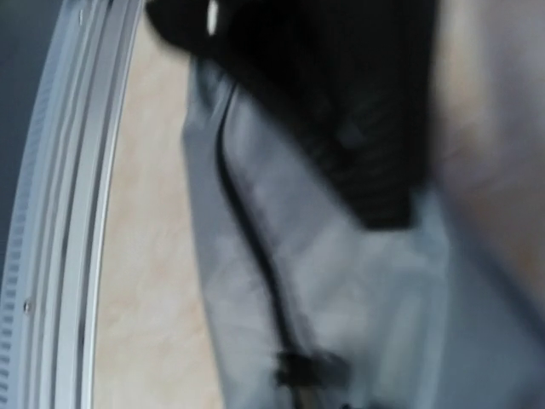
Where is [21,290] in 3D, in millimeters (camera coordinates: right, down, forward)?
(-200, 69, 320)

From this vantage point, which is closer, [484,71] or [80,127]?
[484,71]

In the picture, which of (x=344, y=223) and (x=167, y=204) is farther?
(x=167, y=204)

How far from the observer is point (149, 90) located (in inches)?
12.15

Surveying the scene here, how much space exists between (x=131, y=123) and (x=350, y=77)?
0.26 meters

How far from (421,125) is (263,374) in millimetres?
159

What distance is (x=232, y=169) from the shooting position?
251mm

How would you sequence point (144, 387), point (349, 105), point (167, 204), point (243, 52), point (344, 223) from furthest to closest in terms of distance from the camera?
point (167, 204) → point (144, 387) → point (344, 223) → point (243, 52) → point (349, 105)

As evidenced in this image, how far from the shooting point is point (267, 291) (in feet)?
0.71

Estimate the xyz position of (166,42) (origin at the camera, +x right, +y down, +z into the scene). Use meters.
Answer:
(-0.027, -0.043, 0.110)

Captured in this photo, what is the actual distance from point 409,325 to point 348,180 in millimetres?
109

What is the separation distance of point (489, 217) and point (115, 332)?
0.23 metres

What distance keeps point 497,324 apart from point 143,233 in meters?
0.21

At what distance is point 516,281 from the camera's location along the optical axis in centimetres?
16.4

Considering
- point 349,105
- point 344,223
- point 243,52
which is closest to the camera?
point 349,105

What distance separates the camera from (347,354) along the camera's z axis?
0.19 m

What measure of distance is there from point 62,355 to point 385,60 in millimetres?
298

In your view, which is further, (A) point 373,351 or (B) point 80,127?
(B) point 80,127

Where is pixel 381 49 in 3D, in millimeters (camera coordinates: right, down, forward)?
(21, -28, 75)

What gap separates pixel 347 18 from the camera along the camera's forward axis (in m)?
0.07

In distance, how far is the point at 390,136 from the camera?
0.271 ft

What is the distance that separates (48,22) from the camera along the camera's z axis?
428mm

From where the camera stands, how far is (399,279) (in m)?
0.19
